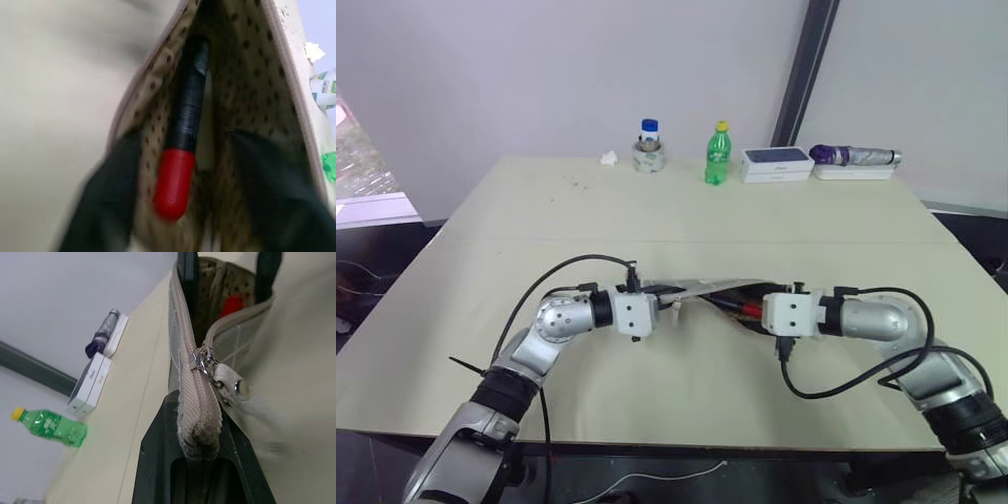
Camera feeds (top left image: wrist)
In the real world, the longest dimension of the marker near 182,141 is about 12 cm.
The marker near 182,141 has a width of 2 cm.
